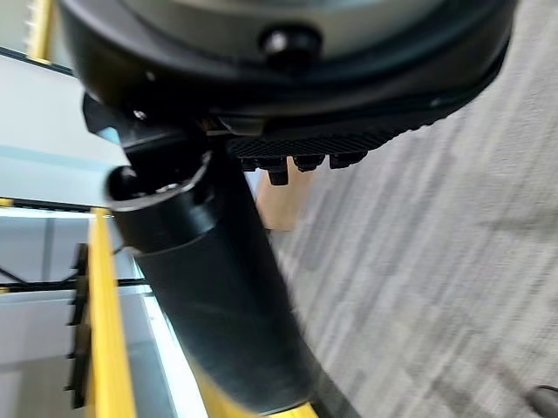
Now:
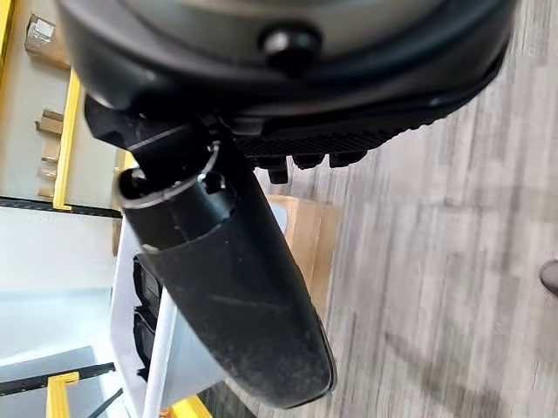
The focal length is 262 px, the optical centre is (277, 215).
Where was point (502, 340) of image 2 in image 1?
[422, 206]
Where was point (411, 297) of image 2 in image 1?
[370, 176]
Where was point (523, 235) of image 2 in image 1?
[463, 125]
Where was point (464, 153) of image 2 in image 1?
hidden
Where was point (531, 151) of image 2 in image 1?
hidden
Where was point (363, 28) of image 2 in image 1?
on the gripper
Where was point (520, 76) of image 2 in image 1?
out of view
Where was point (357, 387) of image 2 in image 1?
[318, 243]
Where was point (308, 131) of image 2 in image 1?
on the gripper
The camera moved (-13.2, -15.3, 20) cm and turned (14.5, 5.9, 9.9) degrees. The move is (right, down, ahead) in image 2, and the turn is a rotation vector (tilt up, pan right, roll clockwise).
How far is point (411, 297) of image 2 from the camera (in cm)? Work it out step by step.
Same point in image 1: (370, 176)
Lens distortion: small
Without the rotation = (370, 176) rotated by (-14.5, -5.9, -9.9) degrees = (338, 230)
Shift in x = 338 − 411 = -73 px
Pixels from centre = 338 − 277 = 61 px
Depth = (focal length × move right − pixels from centre × move ahead) / shift = (262 × (-13.2) − 61 × 20) / (-73) = (-3458.4 − 1220) / (-73) = -4678.4 / (-73) = 64.1 cm
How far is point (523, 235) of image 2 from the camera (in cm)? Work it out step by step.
Same point in image 1: (463, 125)
Lens distortion: small
Without the rotation = (463, 125) rotated by (-14.5, -5.9, -9.9) degrees = (405, 173)
Shift in x = 405 − 523 = -118 px
Pixels from centre = 405 − 277 = 128 px
Depth = (focal length × move right − pixels from centre × move ahead) / shift = (262 × (-13.2) − 128 × 20) / (-118) = (-3458.4 − 2560) / (-118) = -6018.4 / (-118) = 51.0 cm
